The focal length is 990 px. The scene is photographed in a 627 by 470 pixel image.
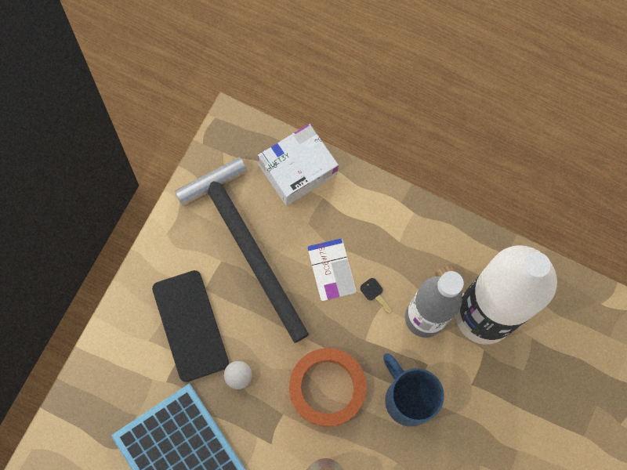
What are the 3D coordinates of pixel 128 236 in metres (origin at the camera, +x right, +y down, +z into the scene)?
(-0.444, 0.005, 2.391)

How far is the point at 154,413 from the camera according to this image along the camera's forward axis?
139.3cm

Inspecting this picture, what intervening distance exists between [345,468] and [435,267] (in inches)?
12.73

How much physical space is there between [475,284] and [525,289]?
132 millimetres

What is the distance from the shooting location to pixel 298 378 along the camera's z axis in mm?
1406

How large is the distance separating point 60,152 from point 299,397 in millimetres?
737

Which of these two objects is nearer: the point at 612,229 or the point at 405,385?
the point at 405,385

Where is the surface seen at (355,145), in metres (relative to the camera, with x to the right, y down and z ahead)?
(0.104, -0.223, 2.473)

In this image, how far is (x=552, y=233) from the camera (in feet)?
7.972

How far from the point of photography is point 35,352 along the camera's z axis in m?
2.260

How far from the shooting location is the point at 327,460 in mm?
1316

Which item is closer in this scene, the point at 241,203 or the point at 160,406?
the point at 160,406

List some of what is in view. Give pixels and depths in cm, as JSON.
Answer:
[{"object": "box", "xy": [298, 164], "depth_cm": 146.9}, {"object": "hammer", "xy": [244, 238], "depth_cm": 145.7}, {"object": "mug", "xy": [412, 394], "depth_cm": 142.6}, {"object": "phone", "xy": [190, 326], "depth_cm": 143.7}]

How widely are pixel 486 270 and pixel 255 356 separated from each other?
14.76 inches

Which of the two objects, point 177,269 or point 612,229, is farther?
point 612,229

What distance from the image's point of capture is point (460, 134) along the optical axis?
2.491m

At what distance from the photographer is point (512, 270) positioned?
3.939ft

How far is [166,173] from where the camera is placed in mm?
2437
